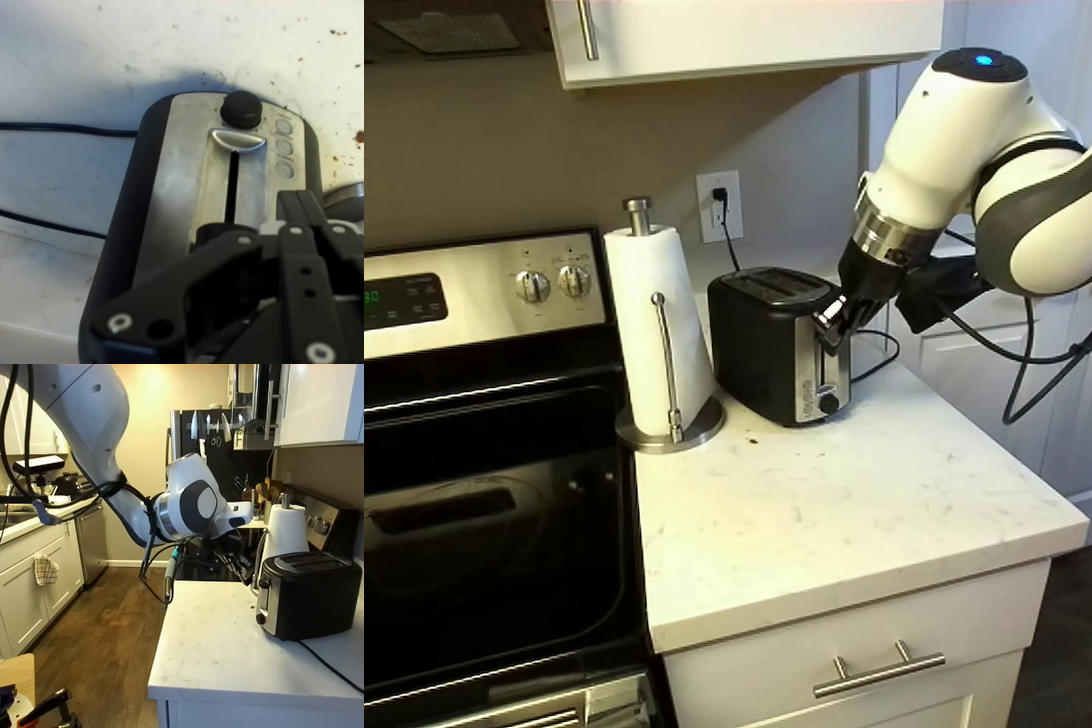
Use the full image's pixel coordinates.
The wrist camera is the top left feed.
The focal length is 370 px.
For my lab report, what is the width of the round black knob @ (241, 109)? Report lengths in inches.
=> Probably around 1.0 inches.
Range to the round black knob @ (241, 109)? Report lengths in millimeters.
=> It's roughly 238 millimeters from the lens.
